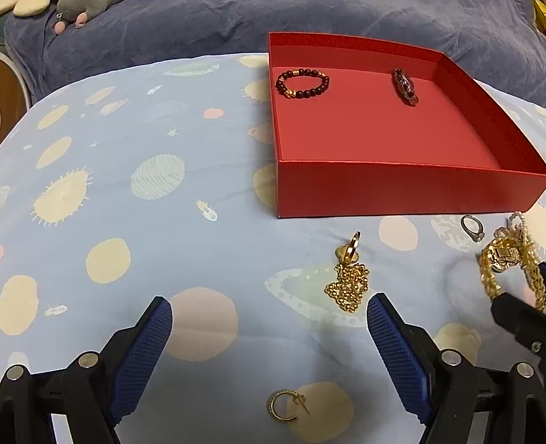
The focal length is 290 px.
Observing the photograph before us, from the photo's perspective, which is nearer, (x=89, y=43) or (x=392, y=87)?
(x=392, y=87)

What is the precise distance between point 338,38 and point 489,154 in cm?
22.2

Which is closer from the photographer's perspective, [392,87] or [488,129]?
[488,129]

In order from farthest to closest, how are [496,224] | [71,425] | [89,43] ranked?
[89,43] > [496,224] > [71,425]

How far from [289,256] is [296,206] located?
0.106ft

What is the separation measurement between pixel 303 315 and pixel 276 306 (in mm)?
16

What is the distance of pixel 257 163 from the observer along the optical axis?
0.225 m

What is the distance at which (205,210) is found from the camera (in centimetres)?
19.7

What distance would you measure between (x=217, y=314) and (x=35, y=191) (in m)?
0.228

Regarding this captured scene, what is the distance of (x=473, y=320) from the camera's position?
14.6 cm

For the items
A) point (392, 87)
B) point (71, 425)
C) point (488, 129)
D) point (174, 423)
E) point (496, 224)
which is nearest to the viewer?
point (71, 425)

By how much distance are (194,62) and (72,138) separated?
0.195m

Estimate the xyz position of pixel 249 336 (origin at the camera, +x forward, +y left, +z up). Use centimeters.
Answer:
(14.7, 1.2, -6.2)

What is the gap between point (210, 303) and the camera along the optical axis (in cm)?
15.8

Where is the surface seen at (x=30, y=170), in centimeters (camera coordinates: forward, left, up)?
(23.4, 27.1, 5.9)

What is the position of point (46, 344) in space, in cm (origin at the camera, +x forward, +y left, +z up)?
(13.4, 14.9, -8.1)

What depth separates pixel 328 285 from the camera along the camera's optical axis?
165 mm

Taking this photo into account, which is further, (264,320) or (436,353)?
(264,320)

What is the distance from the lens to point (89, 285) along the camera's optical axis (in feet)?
0.531

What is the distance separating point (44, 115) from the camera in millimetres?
308

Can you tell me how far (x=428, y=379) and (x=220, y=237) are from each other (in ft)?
0.482

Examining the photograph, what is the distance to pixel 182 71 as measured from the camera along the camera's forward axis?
332mm

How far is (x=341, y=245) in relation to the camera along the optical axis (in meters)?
0.181
